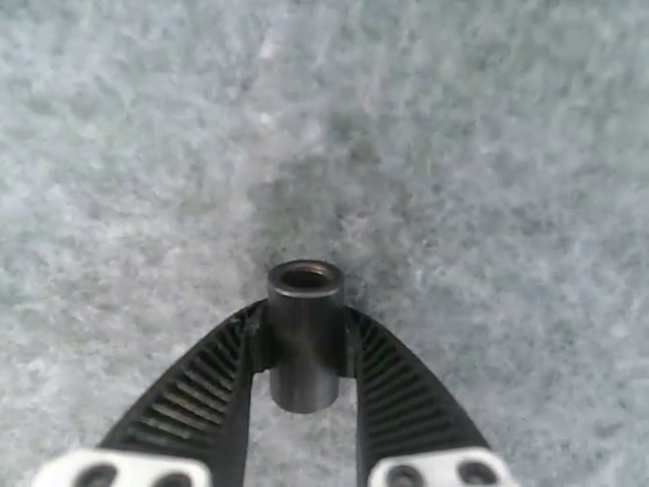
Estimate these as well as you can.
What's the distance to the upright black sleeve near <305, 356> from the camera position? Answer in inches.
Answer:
4.3
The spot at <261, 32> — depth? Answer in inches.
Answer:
4.2
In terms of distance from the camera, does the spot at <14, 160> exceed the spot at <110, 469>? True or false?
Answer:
true
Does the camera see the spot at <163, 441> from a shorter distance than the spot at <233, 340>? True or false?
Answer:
true
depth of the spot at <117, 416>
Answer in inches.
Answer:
5.1
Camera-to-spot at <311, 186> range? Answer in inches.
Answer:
4.5
